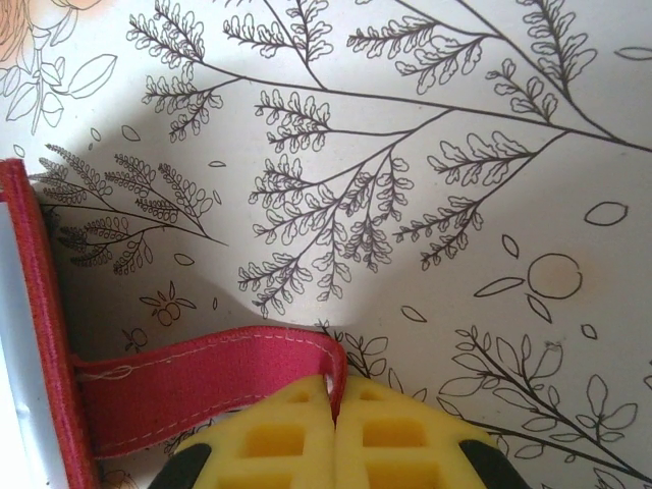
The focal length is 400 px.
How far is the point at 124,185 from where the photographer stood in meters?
0.110

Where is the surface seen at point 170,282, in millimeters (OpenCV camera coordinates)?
(-43, 11, 108)

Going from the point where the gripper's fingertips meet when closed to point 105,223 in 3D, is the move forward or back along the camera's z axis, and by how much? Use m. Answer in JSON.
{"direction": "forward", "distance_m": 0.021}

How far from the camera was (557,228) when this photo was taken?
7.2 centimetres

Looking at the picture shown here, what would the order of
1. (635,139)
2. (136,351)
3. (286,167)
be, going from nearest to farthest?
1. (635,139)
2. (286,167)
3. (136,351)

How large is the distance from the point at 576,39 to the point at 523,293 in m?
0.046

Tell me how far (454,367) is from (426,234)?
0.028 meters

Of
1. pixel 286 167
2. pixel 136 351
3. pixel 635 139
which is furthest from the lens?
pixel 136 351

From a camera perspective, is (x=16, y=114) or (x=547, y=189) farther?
(x=16, y=114)

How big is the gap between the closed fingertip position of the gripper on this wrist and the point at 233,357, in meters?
0.028

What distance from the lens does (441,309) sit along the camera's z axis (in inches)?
3.23

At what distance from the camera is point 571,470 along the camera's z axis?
77mm

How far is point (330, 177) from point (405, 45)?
0.099ft

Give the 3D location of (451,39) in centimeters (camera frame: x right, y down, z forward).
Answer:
(2.3, -3.9, 7.4)

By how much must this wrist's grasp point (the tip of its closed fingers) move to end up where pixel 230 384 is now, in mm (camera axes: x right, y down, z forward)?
(-27, 1, 10)

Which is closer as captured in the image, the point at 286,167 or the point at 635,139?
the point at 635,139

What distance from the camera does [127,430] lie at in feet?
0.362

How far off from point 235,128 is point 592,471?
0.103m

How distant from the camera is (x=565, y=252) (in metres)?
0.072

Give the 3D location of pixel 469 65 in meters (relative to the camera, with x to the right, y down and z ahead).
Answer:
(0.026, -0.033, 0.074)

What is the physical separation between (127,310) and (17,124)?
6.9 cm

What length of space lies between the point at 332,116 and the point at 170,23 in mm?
50

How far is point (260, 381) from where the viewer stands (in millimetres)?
101

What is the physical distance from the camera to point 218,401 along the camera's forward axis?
0.106 metres

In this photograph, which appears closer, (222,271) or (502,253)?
(502,253)

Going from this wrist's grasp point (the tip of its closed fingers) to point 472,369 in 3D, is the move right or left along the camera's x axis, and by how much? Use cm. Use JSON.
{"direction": "right", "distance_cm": 2.8}

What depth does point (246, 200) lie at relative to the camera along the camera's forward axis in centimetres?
9.6
